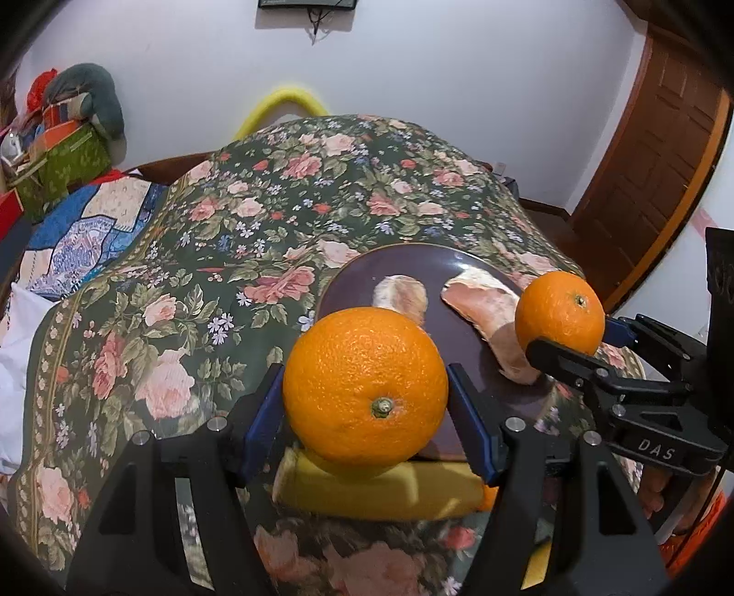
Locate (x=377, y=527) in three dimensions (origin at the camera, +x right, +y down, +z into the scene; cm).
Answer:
(0.5, 13.2, 12.1)

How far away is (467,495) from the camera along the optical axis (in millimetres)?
118

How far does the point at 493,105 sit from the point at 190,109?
60.51 inches

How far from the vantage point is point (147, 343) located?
15.5 centimetres

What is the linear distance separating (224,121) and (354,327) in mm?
1401

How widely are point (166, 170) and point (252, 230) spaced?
57.3 centimetres

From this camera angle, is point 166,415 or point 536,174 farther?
point 536,174

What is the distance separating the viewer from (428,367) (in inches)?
3.75

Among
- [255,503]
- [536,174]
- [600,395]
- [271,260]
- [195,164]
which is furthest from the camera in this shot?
[536,174]

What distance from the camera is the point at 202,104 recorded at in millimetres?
909

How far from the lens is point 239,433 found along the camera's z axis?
0.07 m

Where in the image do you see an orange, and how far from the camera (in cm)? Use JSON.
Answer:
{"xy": [365, 386], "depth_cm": 8.7}

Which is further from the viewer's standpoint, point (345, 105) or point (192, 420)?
point (345, 105)

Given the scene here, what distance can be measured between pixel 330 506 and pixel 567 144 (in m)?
2.21

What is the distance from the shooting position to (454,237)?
336mm

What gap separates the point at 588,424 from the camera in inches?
6.70

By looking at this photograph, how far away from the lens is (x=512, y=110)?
1190 millimetres

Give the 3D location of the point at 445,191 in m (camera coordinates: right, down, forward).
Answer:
(0.129, -0.173, 0.438)
